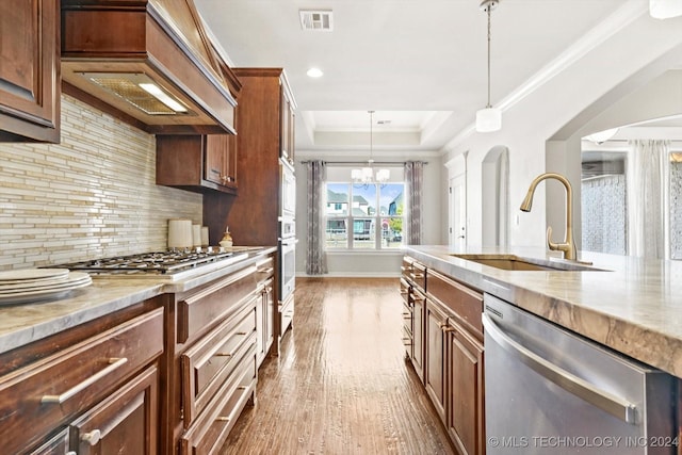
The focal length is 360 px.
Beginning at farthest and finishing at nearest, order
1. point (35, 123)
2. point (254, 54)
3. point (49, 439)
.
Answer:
point (254, 54) → point (35, 123) → point (49, 439)

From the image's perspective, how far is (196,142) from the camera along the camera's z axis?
2.45m

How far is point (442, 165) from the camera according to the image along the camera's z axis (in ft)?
26.0

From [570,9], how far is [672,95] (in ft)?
6.96

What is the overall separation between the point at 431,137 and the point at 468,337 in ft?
19.7

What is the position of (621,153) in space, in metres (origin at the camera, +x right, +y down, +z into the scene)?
(4.41, -1.15, 5.71)

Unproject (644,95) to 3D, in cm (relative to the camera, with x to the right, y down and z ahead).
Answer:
(317, -138, 381)

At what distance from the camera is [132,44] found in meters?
1.33

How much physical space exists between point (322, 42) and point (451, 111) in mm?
2711

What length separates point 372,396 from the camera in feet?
7.75

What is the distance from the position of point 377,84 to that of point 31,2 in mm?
3672

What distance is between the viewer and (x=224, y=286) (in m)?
1.68

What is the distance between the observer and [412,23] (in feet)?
9.70

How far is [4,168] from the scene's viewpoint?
131 cm

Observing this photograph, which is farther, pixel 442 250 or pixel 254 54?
pixel 254 54

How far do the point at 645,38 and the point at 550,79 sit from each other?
45.3 inches

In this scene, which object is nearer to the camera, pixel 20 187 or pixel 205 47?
pixel 20 187

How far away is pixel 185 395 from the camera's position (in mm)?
1265

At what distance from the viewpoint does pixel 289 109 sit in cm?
373

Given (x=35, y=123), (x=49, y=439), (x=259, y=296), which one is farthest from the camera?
(x=259, y=296)

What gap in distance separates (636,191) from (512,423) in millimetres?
6141

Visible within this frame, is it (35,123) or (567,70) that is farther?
(567,70)

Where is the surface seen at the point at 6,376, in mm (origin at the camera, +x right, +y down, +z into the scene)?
(-571, 255, 623)
